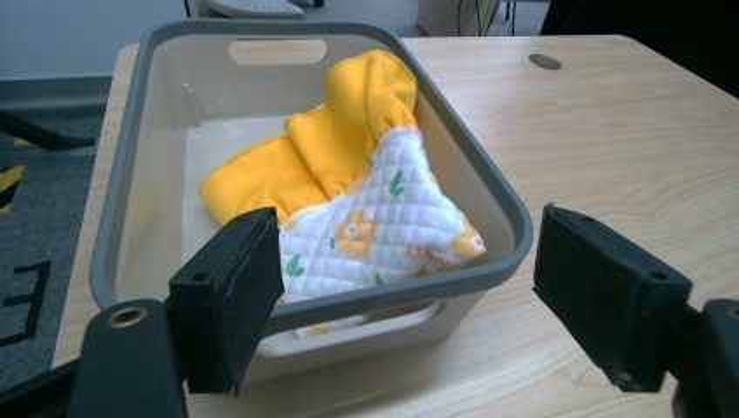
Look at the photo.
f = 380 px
1. Does the camera see the cloth near <358, 190> from a shorter distance than pixel <595, 79>?
Yes.
2. what is distance between the cloth near <358, 190> and pixel <244, 134>
Report lengths in inches.
My estimate is 6.2 inches.
3. In three-dimensional space, how far apart are pixel <74, 171> and pixel <135, 98>? Report lengths in inches.
That's roughly 43.8 inches.
4. Pixel <443, 229> or pixel <642, 18>, which one's closer?
pixel <443, 229>
5. Tell me how far into the scene pixel <389, 300> sits, measured from the camera. Report lengths in inches.
Its depth is about 6.1 inches.
6. For this image, determine the depth of pixel <74, 171>. Report lengths in inches.
42.3 inches, roughly.
7. From the camera, how far is pixel <244, 134>? Report lengths in inches.
Close to 13.4 inches.
